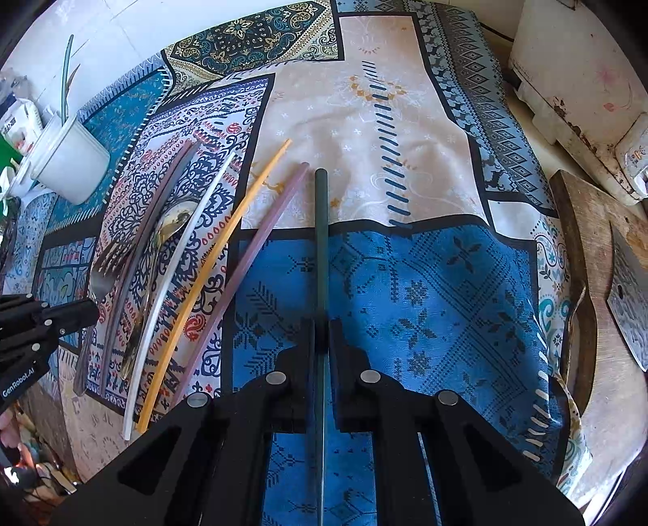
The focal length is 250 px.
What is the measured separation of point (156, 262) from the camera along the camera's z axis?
15.1 centimetres

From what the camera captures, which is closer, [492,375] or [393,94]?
[492,375]

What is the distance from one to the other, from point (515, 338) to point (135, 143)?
0.39 m

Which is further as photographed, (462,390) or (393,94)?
(393,94)

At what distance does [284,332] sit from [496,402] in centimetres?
12.9

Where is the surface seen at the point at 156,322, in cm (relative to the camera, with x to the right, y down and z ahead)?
(-10.7, 3.7, 14.0)

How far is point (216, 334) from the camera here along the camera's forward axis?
0.14 meters

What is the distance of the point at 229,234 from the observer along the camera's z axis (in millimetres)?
146

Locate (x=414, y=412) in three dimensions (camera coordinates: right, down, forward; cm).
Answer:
(3.1, 4.5, 6.5)

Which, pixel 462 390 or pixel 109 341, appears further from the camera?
pixel 109 341

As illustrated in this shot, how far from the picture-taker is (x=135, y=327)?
0.14 metres

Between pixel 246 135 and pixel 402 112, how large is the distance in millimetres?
128

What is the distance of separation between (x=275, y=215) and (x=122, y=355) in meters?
0.16

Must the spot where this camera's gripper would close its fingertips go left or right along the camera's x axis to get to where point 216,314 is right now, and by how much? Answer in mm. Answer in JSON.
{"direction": "left", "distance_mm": 60}

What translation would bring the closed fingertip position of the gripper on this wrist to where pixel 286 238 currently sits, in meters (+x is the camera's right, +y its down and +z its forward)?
(-0.019, -0.054, 0.016)

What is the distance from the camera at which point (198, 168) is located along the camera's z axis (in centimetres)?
17.7

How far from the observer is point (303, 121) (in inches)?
6.88

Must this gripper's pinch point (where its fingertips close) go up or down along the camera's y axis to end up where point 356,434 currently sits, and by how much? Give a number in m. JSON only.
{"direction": "down", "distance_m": 0.050}

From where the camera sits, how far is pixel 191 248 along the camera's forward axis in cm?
15.0

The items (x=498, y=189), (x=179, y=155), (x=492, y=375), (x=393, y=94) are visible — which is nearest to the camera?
(x=492, y=375)

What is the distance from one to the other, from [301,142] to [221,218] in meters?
0.08

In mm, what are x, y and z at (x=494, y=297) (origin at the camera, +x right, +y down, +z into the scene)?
(92, 15, 106)

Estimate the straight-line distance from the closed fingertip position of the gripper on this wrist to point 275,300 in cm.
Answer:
3.1

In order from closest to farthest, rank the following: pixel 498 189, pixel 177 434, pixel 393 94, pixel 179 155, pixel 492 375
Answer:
pixel 177 434
pixel 492 375
pixel 498 189
pixel 393 94
pixel 179 155

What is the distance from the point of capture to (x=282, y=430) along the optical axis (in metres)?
0.07

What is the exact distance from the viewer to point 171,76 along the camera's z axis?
241 millimetres
